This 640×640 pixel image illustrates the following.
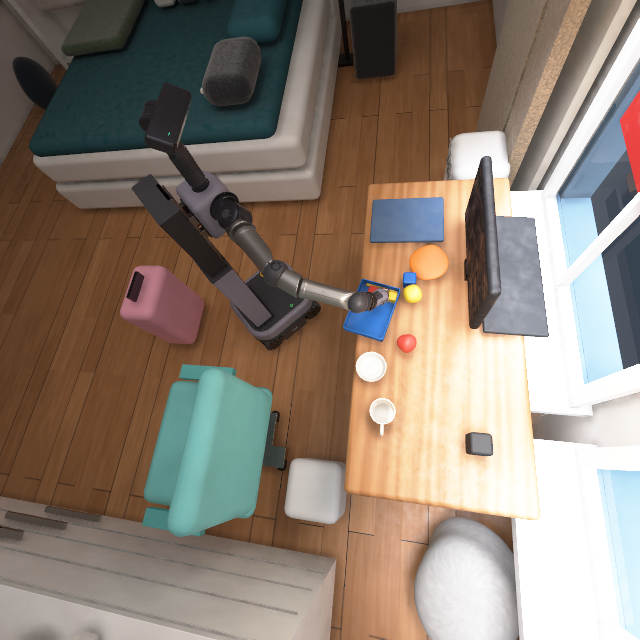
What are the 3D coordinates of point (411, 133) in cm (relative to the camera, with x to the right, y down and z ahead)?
(69.1, -140.8, 265.6)

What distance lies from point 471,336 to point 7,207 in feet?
13.547

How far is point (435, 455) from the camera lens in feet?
3.803

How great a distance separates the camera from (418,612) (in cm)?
146.7

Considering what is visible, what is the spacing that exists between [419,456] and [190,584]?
36.82 inches

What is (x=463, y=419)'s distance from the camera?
3.878ft

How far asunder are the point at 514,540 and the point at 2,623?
1618 mm

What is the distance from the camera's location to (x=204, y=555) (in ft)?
5.170

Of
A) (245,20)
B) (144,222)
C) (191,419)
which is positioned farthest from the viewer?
(144,222)

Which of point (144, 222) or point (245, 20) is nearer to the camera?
point (245, 20)

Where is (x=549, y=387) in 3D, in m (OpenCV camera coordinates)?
(0.856, 0.252, 1.312)

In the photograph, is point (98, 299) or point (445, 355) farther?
point (98, 299)

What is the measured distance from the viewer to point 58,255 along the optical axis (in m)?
2.908

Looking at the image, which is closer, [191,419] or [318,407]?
[191,419]

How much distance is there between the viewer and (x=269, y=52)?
2.337 meters

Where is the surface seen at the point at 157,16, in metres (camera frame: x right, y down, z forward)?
(-1.284, -2.398, 2.780)

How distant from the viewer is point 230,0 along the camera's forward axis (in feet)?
8.726

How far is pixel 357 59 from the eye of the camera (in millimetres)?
2811

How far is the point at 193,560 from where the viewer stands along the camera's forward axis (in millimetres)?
1497

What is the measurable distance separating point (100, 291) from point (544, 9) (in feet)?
9.894

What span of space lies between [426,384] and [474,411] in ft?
0.574

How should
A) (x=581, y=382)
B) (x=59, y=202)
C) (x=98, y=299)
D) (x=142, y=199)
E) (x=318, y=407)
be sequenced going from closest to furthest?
(x=142, y=199)
(x=581, y=382)
(x=318, y=407)
(x=98, y=299)
(x=59, y=202)

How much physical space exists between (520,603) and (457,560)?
0.330 metres
